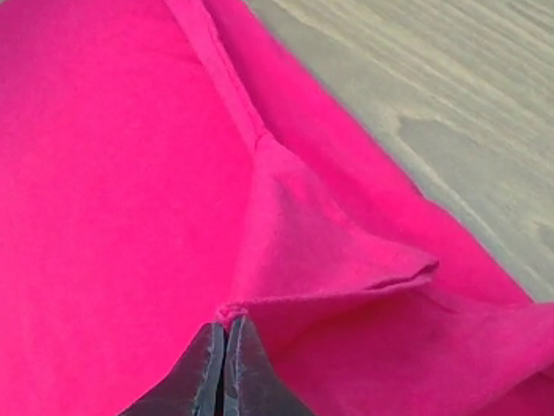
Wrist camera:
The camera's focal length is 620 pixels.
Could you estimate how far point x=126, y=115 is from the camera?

482 mm.

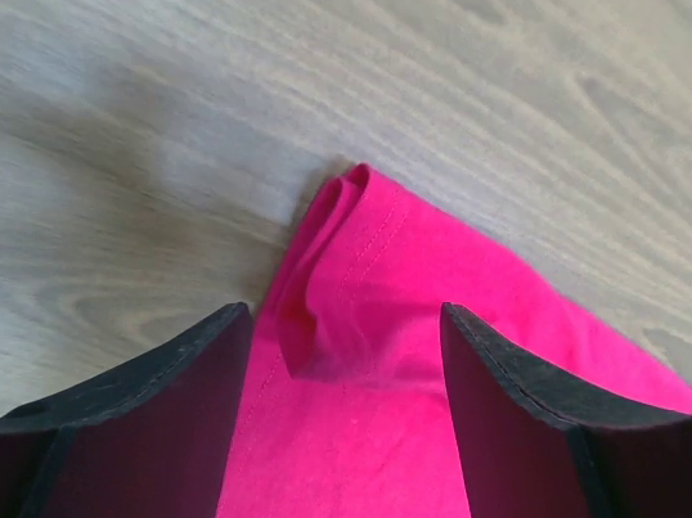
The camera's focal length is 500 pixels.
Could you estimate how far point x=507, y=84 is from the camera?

214 mm.

